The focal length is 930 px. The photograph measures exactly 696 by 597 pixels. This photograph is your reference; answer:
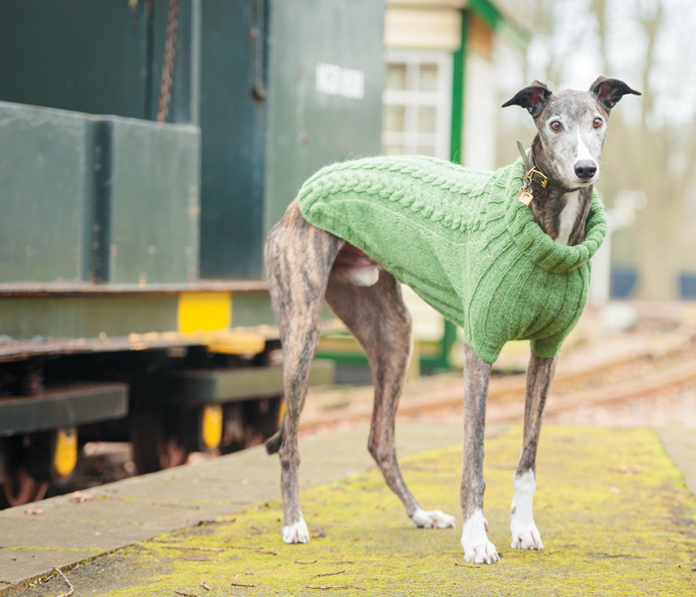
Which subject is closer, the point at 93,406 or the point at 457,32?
the point at 93,406

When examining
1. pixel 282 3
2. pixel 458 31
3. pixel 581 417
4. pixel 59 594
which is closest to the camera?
pixel 59 594

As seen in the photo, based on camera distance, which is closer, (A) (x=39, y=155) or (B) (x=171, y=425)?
(A) (x=39, y=155)

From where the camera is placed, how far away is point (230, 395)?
578 centimetres

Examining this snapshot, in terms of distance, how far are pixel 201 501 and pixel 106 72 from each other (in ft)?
9.37

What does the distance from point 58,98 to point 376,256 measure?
10.00 feet

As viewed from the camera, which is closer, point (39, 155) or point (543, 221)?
point (543, 221)

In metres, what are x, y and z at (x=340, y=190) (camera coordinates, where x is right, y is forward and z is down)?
(-0.03, 3.88, -0.45)

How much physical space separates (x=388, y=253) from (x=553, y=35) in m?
25.6

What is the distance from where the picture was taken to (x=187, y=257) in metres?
5.21

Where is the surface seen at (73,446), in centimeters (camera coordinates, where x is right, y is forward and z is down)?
(-145, 491, 78)

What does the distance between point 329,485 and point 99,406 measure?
1268mm

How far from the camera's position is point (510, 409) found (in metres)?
9.00

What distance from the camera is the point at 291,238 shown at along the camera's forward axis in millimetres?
3986

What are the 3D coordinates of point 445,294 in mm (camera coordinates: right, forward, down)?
(391, 3721, -18)

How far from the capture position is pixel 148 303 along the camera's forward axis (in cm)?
501

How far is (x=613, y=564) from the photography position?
3.30 meters

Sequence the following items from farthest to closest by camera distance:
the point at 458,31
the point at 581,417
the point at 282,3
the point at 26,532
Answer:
1. the point at 458,31
2. the point at 581,417
3. the point at 282,3
4. the point at 26,532

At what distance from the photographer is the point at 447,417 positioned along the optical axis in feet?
28.9

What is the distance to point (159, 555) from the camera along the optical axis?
3.42 m

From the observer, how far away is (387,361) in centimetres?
420

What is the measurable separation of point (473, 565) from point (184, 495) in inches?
67.8

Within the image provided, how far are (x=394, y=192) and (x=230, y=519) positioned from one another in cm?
157
